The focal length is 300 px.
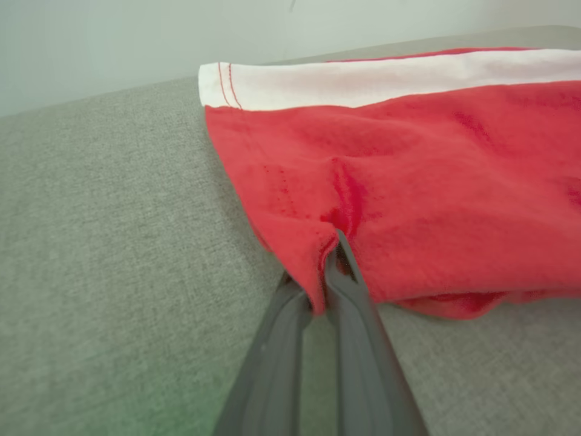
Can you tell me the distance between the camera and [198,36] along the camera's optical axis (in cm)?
34.4

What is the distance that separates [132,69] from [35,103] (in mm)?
102

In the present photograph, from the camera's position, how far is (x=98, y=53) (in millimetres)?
312

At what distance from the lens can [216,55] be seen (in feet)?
1.20

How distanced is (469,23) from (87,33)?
23.44 inches

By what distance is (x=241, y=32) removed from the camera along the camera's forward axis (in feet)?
1.19

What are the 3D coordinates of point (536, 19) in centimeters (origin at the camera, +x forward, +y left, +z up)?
(56.4, -51.8, 42.3)

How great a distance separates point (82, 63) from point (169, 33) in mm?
94

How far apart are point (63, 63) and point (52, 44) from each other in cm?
1.8

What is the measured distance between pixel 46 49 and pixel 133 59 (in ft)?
0.25

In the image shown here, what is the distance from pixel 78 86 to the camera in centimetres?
32.2

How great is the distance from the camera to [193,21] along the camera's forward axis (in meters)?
0.33

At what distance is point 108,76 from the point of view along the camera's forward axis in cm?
32.8

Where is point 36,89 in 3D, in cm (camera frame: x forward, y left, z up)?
(30.5, 25.5, 12.9)

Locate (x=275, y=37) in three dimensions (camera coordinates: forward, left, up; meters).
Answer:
(0.385, 0.019, 0.232)

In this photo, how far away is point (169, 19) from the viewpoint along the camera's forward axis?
0.32 meters

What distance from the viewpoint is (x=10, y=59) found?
0.922ft

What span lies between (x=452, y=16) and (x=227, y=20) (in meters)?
0.40
